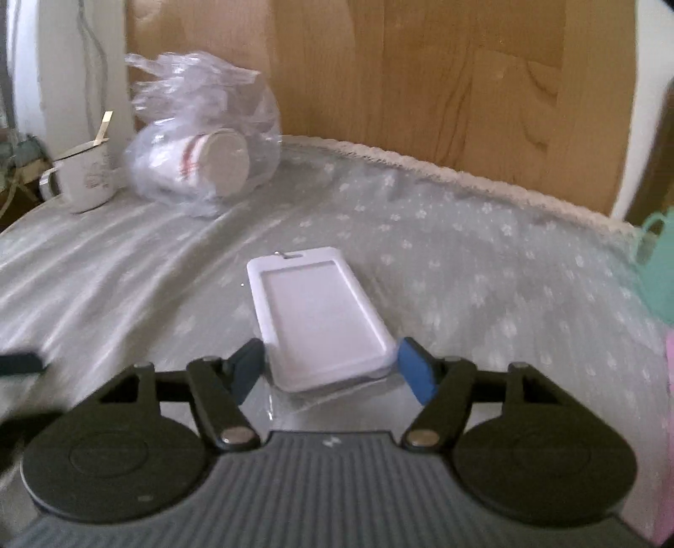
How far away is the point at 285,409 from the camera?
5.51 inches

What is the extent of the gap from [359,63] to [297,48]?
0.074m

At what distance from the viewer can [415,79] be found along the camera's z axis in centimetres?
26.1

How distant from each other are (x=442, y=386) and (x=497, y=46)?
0.976 ft

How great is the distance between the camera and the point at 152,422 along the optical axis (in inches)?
2.11

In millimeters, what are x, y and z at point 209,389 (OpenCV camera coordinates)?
(-32, 31, 73)

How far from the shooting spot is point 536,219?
0.904 feet

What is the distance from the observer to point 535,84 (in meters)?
0.209

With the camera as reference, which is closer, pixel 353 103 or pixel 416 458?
pixel 416 458

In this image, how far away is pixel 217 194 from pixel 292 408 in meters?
0.235

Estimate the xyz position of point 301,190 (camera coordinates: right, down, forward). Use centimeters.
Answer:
(-3.3, -8.7, 33.6)

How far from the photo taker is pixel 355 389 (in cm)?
14.9

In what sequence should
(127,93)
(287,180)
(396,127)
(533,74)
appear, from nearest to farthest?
(533,74), (396,127), (287,180), (127,93)

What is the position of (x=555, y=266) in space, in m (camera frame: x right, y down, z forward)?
(0.205, -0.003, 0.232)

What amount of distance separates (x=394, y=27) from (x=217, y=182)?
0.789 feet

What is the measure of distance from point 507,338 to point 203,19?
0.479 m

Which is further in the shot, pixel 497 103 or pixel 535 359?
pixel 497 103

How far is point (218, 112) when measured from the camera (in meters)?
0.313

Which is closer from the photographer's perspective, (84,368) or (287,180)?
(84,368)

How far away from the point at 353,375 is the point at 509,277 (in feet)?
0.523

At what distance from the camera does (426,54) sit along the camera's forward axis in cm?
23.9

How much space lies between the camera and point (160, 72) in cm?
30.7

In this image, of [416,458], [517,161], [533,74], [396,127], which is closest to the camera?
[416,458]
